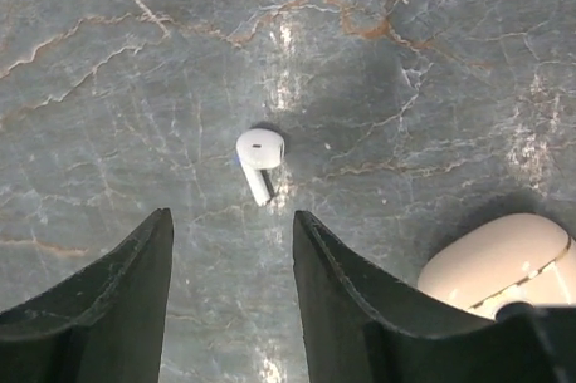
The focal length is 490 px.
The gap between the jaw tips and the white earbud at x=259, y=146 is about 4.4 cm.
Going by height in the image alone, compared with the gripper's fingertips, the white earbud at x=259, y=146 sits higher.
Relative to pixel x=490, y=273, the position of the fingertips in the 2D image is higher.
